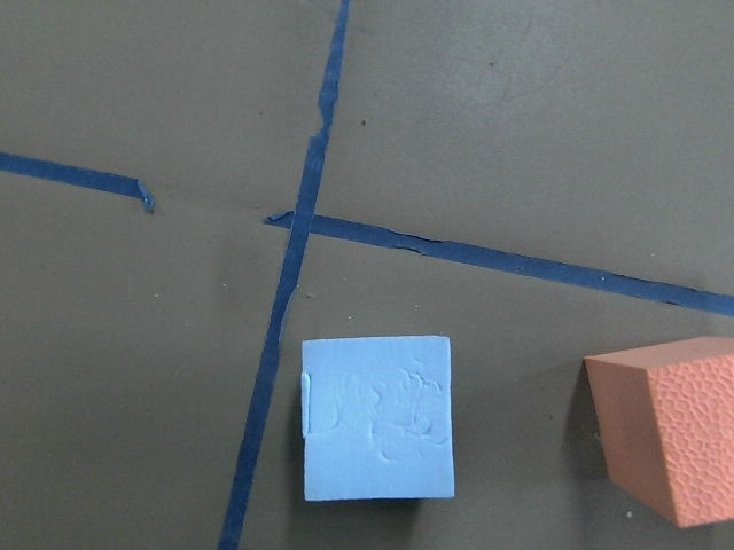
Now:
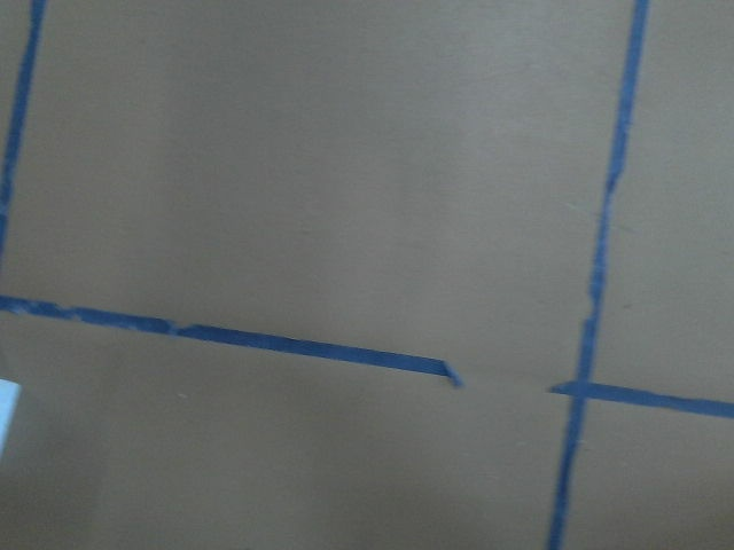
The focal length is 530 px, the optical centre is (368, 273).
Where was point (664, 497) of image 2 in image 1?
hidden
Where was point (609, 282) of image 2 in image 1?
[347, 93]
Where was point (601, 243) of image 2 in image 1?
[341, 46]
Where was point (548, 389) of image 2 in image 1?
[264, 219]
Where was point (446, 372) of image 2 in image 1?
[139, 193]
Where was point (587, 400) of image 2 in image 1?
[310, 236]
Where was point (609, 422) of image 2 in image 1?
[334, 264]
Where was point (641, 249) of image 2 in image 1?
[390, 55]
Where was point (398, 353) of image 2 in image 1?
[83, 168]
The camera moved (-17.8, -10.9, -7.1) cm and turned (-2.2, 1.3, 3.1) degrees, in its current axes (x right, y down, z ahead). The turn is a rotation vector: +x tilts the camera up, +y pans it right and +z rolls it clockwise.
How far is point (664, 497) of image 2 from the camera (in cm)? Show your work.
Match in image 1: hidden, so can't triangulate
Depth ≈ 33.8 cm
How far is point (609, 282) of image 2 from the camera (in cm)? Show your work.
Match in image 1: (347, 93)
Lens distortion: small
With the camera's turn undone = (347, 93) rotated by (2.2, -1.3, -3.1) degrees = (324, 71)
Shift in x = 324 − 609 = -285 px
Pixels from centre = 324 − 368 = -44 px
Depth = (focal length × move right − pixels from centre × move ahead) / shift = (530 × (-17.8) − (-44) × (-7.1)) / (-285) = (-9434 − 312.4) / (-285) = -9746.4 / (-285) = 34.2 cm
